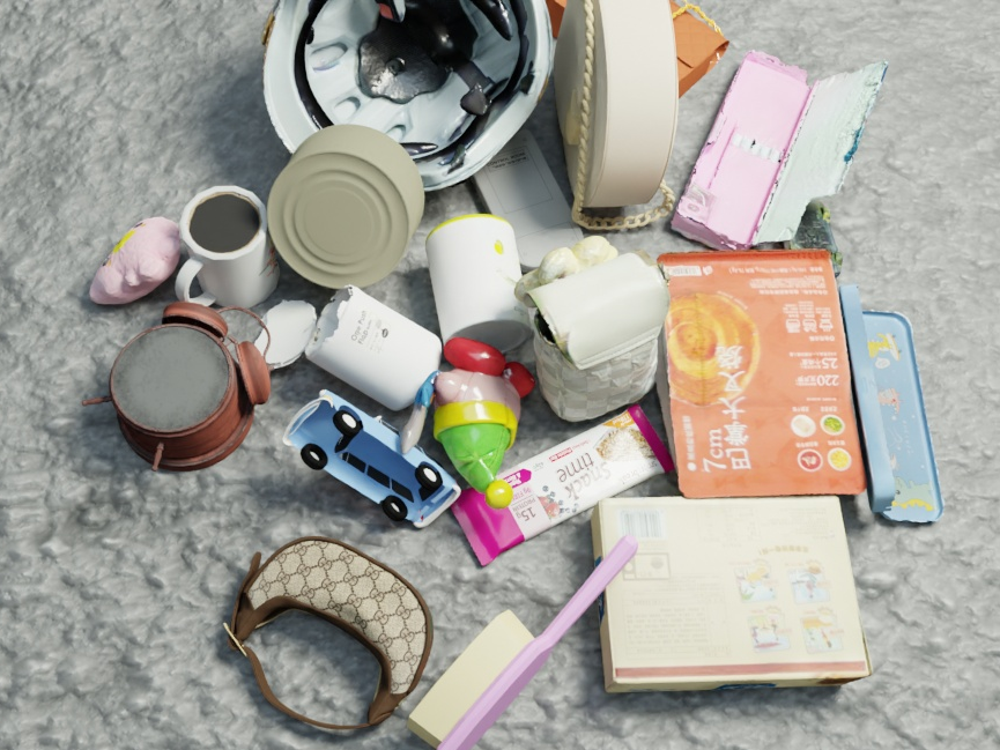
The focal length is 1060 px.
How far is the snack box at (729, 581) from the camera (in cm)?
87.7
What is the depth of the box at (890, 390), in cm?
95.2
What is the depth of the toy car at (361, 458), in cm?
87.5
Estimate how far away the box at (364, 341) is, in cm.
93.7
